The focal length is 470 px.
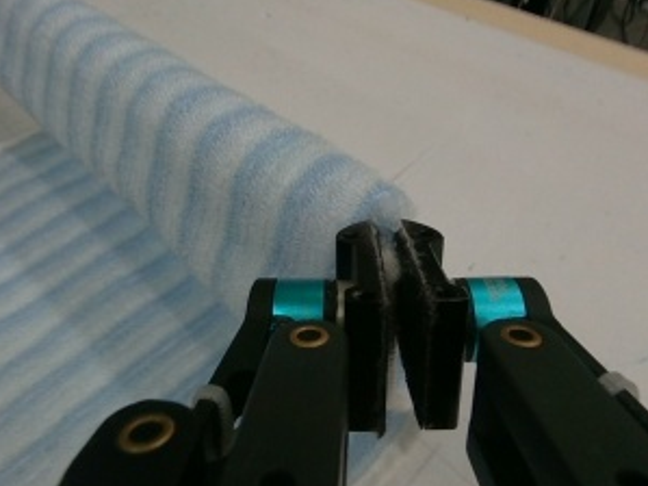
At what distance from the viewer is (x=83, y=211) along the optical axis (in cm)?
23.4

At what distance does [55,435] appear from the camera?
16.4cm

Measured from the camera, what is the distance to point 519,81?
0.942 ft

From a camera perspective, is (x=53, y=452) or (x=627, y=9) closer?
(x=53, y=452)

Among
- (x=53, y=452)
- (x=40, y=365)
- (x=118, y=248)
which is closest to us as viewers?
(x=53, y=452)

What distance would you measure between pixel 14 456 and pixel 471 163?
228 mm

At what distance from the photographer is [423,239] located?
95 millimetres

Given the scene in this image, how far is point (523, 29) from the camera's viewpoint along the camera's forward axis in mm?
332

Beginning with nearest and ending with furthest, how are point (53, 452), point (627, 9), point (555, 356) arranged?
point (555, 356) < point (53, 452) < point (627, 9)

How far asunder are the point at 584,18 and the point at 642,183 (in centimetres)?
148.1

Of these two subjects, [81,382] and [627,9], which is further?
[627,9]

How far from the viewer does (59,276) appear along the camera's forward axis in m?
0.208

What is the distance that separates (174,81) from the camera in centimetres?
17.2

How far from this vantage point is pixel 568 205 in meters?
0.219

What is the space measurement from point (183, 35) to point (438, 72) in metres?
0.187

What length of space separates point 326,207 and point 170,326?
109mm

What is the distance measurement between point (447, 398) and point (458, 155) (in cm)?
18.8

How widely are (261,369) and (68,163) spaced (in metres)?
0.243

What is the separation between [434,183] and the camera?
23.4 cm

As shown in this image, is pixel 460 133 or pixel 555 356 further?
pixel 460 133

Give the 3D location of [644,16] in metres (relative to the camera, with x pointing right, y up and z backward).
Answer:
(1.101, 0.778, -1.578)

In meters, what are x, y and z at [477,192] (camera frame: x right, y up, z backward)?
(0.075, 0.025, -0.228)

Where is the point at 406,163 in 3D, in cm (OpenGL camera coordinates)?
(4.3, 4.1, -24.3)
